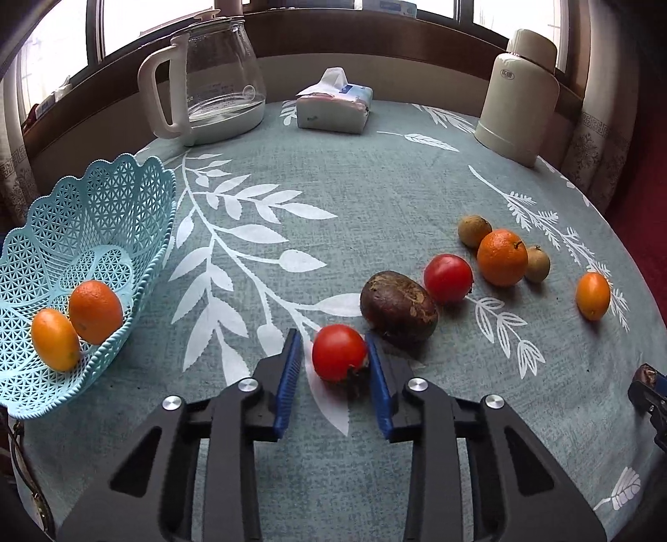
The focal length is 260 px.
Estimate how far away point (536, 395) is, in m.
0.10
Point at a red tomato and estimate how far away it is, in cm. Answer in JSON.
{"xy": [339, 349], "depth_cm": 10.7}
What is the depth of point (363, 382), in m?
0.12
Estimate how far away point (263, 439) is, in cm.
6.6
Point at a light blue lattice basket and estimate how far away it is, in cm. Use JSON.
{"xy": [124, 247], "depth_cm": 16.2}
